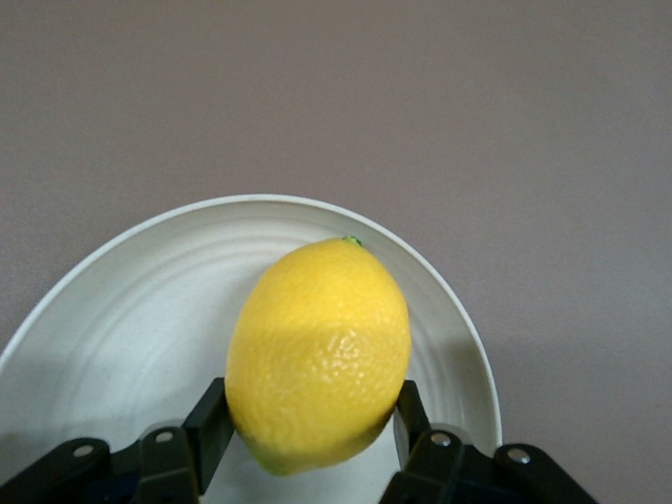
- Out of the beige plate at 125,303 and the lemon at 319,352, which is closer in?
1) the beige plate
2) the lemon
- 2
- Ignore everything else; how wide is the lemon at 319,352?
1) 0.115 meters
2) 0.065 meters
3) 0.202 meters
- 2
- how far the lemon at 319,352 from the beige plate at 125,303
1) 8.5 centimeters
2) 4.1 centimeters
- 1
